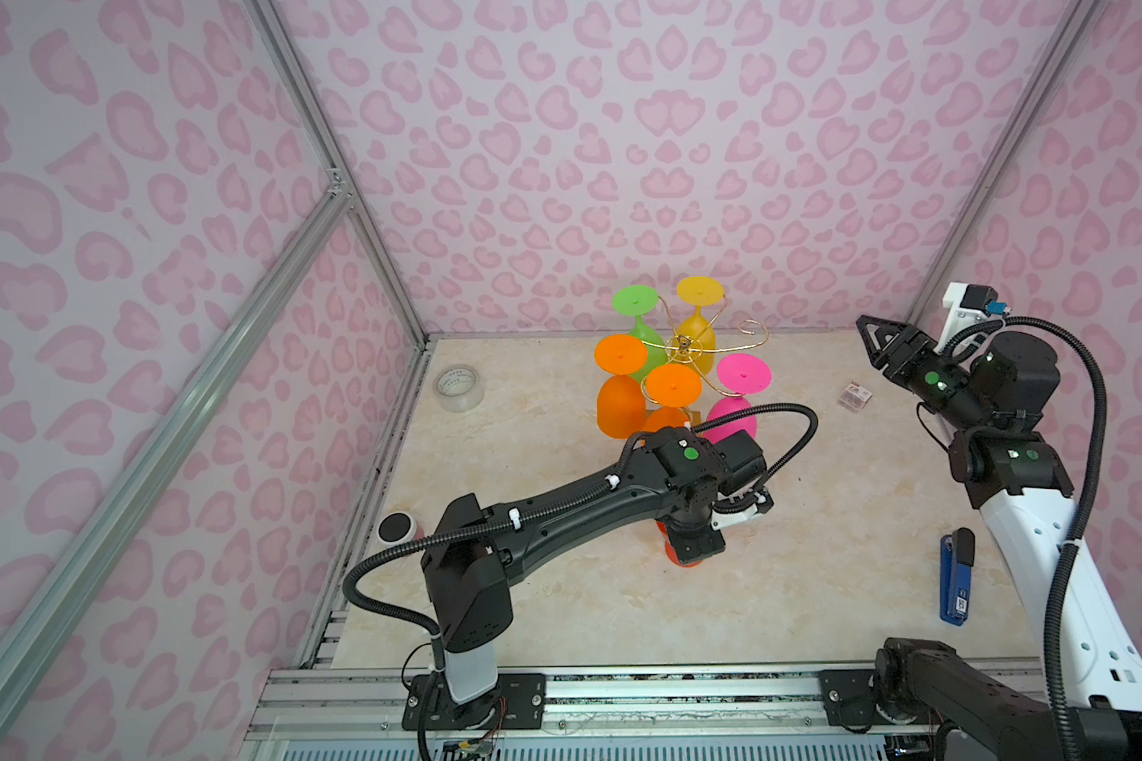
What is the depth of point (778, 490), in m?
0.971
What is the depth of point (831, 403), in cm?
109.7
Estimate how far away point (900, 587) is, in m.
0.856
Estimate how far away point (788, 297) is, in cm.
119.3
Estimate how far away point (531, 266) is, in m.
1.117
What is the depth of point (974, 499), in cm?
52.6
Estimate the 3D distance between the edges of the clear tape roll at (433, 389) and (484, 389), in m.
0.114
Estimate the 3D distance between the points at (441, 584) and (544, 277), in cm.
78.4
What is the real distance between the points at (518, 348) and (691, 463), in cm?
78.1
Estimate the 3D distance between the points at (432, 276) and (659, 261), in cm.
50.3
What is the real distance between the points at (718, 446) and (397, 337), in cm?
89.4
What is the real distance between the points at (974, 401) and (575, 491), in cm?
44.4
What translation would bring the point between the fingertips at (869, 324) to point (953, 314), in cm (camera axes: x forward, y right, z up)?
-9.2, 5.8, 0.3
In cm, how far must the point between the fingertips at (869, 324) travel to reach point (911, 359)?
11.0
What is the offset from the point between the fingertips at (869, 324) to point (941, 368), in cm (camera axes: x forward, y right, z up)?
-10.0, 4.0, -6.2
